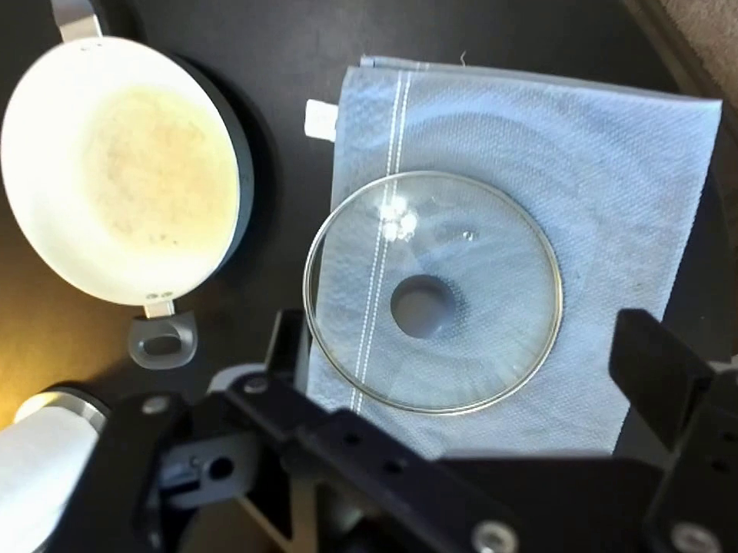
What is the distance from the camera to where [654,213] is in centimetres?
52.5

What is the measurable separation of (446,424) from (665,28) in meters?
1.148

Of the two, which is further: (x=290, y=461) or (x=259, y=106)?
(x=259, y=106)

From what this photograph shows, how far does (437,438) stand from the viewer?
0.625 m

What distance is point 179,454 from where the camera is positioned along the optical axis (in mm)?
103

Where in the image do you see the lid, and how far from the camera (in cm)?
(435, 265), 57.6 cm

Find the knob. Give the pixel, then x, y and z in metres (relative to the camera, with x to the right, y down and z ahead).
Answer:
(421, 308), at (0.050, 0.030, 0.534)

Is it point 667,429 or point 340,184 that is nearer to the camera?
point 667,429

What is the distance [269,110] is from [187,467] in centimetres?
52.1

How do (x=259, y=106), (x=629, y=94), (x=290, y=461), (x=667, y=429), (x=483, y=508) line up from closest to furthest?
1. (x=483, y=508)
2. (x=290, y=461)
3. (x=667, y=429)
4. (x=629, y=94)
5. (x=259, y=106)

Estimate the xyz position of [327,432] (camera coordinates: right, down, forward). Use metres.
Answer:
(-0.007, 0.026, 0.093)

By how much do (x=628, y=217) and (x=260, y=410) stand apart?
0.502 m

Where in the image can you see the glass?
[501, 331]

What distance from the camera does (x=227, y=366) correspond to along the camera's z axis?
0.676 meters

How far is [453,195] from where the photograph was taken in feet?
1.822

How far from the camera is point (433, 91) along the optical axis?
54.4 centimetres

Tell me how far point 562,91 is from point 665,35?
39.10 inches

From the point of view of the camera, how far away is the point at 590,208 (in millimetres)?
534

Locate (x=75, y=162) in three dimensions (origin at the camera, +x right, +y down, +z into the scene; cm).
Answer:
(-33.8, -13.2, 64.3)

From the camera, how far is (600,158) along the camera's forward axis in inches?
20.78
